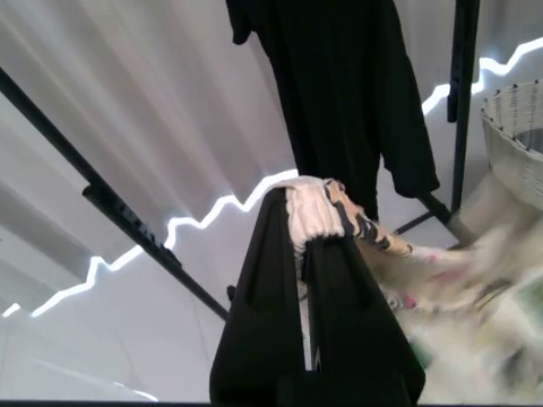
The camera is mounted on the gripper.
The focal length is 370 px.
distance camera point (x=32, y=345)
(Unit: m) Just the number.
1.30
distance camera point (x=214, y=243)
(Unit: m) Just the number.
1.37
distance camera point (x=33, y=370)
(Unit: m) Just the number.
1.24
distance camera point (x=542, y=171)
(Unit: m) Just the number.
0.68
